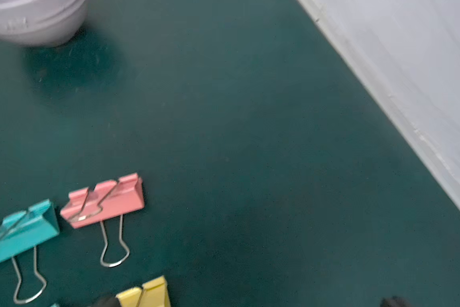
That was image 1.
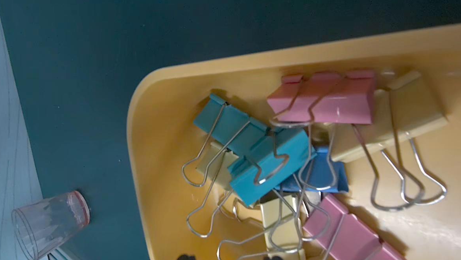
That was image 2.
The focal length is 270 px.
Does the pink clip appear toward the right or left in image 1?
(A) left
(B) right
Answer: (A) left
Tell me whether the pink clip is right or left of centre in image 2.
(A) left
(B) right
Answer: (B) right
